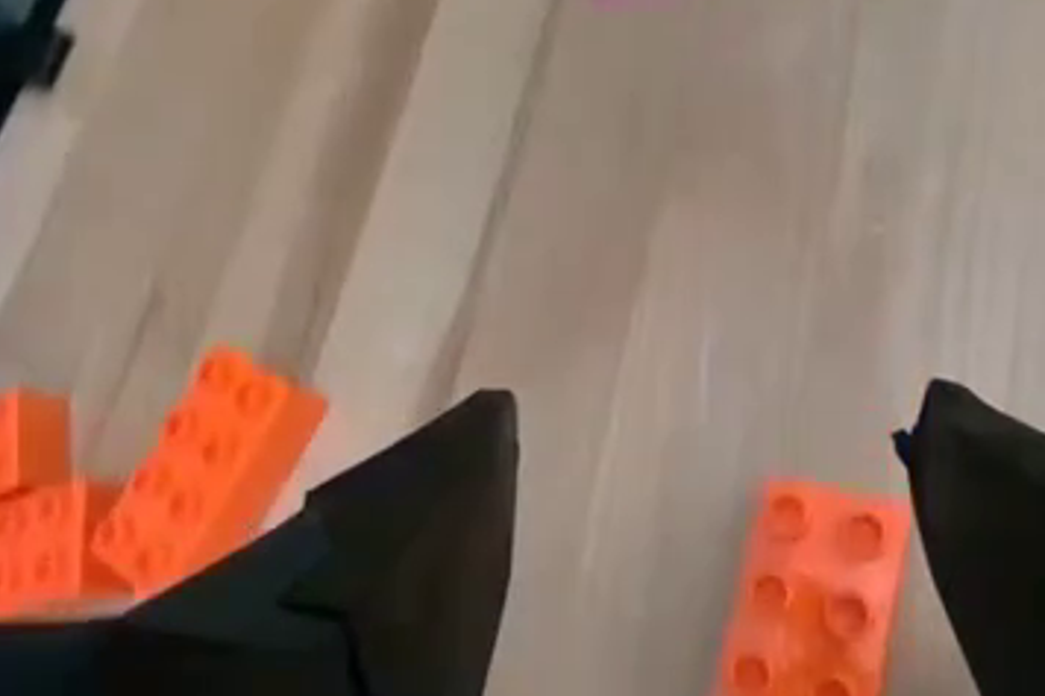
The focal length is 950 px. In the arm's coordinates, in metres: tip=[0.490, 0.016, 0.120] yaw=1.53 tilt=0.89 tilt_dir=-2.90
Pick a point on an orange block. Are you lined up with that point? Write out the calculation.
Orange block: pixel (808, 629)
Where the gripper would land, going straight down: (842, 567)
Gap right in the picture: about -0.008 m
Gap up in the picture: about -0.011 m
Picture right, in the arm's axes = (cos(yaw), sin(yaw)) = (cos(1.53), sin(1.53)) = (0.041, 0.999)
Picture up, in the arm's axes = (-sin(yaw), cos(yaw)) = (-0.999, 0.041)
Move = gap right * picture right + gap up * picture up = -0.008 * (0.041, 0.999) + (-0.011) * (-0.999, 0.041) = (0.011, -0.008) m
Goal = tip + move = (0.490, 0.016) + (0.011, -0.008) = (0.501, 0.008) m
Distance to move = sqrt(0.011^2 + (-0.008)^2) = 0.014 m
Lined up (within 0.02 m)? 0.014 < 0.02, so yes
